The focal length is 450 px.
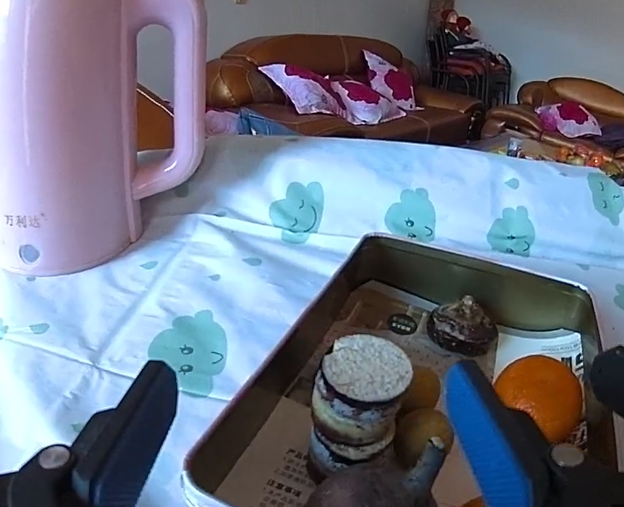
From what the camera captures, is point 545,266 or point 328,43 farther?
point 328,43

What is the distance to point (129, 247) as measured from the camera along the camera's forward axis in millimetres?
333

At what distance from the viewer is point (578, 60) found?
3237 millimetres

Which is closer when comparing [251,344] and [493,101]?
[251,344]

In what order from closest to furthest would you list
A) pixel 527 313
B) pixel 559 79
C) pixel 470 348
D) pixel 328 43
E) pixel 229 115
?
pixel 470 348 → pixel 527 313 → pixel 229 115 → pixel 328 43 → pixel 559 79

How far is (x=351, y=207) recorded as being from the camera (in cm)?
37.1

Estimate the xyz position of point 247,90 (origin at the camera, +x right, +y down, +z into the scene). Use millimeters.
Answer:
(-336, -844, 2179)

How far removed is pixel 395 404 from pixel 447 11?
431.0cm

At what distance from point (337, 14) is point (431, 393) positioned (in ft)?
11.032

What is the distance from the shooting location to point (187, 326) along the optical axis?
25.1cm

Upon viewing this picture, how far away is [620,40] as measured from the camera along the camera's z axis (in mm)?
2919

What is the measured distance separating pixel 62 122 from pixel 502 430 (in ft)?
0.979

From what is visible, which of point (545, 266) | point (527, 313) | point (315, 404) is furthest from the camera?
point (545, 266)

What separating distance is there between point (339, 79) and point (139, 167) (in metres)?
2.503

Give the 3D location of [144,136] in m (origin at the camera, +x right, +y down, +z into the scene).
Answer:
(-0.383, -0.267, 0.939)

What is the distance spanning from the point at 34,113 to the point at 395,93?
9.394 ft

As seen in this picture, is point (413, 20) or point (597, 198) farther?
point (413, 20)

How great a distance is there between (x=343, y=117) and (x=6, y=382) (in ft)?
7.260

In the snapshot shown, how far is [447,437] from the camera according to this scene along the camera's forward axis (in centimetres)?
16.9

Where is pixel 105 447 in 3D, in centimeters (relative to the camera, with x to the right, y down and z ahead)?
(-4.0, 3.7, 7.3)

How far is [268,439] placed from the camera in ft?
0.608

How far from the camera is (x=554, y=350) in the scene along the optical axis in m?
0.237

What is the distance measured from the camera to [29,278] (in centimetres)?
27.6
